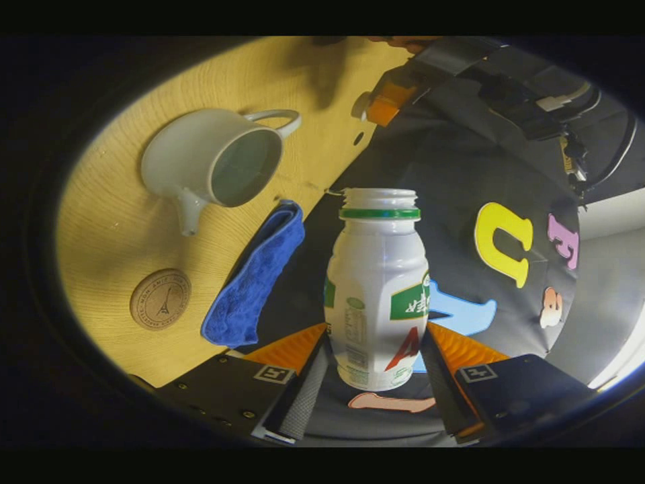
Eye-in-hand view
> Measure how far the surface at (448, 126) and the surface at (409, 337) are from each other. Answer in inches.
Roughly 29.8 in in a straight line.
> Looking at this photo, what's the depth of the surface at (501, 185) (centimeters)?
46.6 cm from the camera.
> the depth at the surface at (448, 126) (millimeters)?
Roughly 484 mm from the viewpoint.
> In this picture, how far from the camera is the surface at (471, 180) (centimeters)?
It's roughly 50.6 cm from the lens.
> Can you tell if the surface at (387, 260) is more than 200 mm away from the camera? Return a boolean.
False
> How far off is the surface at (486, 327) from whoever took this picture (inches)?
Roughly 16.0 in from the viewpoint.
